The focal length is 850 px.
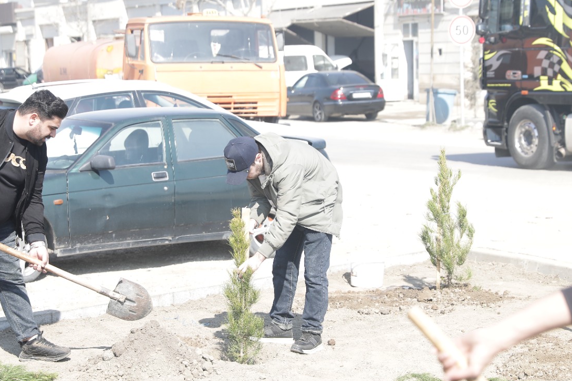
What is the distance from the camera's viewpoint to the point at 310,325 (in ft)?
19.9

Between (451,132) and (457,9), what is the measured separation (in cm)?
1151

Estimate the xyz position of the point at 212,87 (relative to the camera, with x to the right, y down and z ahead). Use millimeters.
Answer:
(-1473, -2039, 16860)

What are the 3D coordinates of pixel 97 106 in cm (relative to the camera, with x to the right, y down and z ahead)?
(-252, -113, 1127)

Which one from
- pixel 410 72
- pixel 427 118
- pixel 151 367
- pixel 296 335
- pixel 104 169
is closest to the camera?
pixel 151 367

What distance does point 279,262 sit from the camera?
6.33m

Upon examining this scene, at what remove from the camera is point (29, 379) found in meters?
4.86

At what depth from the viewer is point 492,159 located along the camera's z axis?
17.8 m

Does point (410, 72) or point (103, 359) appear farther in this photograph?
point (410, 72)

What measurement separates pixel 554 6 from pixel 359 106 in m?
12.4

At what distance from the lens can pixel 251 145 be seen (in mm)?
5560

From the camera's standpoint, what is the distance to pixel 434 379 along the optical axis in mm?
4900

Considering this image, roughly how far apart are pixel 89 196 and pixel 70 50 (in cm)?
1761

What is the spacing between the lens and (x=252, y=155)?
5524 mm

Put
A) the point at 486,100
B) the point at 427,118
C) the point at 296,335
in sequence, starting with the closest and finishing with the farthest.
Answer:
the point at 296,335
the point at 486,100
the point at 427,118

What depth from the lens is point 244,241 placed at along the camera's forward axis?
565 centimetres

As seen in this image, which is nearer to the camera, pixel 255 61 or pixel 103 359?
pixel 103 359

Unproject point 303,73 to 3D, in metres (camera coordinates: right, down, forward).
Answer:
(0.64, -4.19, 30.60)

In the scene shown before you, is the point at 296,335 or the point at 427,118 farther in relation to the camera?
the point at 427,118

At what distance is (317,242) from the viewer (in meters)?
6.03

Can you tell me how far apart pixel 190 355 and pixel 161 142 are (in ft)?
11.3

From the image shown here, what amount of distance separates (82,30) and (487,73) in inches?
1650

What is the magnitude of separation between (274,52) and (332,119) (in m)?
11.2
